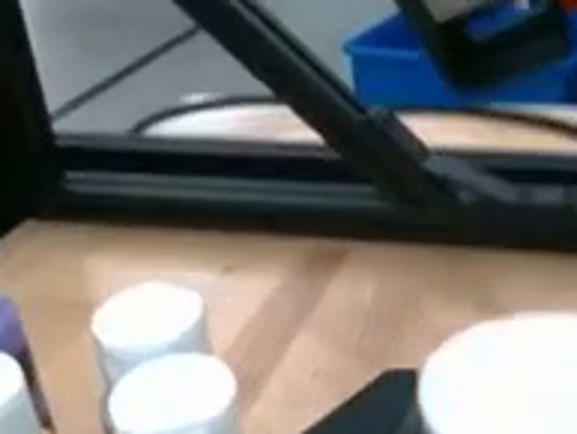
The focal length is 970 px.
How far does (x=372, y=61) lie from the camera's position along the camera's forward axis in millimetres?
2192

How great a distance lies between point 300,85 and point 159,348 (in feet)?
0.76

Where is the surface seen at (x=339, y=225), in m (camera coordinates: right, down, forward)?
(0.026, 0.005, 0.471)

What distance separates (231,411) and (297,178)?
0.31 meters

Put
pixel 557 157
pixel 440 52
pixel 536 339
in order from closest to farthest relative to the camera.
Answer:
pixel 536 339 → pixel 440 52 → pixel 557 157

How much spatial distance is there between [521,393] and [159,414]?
127 millimetres

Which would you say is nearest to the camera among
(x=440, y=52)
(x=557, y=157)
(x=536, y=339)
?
(x=536, y=339)

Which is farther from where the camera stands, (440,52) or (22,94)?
(22,94)

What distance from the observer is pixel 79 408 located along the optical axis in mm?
386

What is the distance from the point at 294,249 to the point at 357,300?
60 millimetres

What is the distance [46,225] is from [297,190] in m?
0.14

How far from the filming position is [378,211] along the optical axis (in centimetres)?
46.2

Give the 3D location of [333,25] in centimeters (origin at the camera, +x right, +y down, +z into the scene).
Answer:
(16.4, -65.0, 334.4)

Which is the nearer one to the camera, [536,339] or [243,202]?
[536,339]

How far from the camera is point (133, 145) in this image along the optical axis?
55.5 centimetres

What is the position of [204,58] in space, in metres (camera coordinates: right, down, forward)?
(-0.255, -0.512, 3.260)

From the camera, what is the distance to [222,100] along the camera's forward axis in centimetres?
64.5

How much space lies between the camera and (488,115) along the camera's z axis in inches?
23.36

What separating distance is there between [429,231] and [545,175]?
0.221 ft

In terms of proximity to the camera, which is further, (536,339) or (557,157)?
(557,157)

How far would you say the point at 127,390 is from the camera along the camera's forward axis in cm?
21.7

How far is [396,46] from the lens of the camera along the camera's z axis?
221.4 cm

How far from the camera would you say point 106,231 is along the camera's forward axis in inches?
20.43
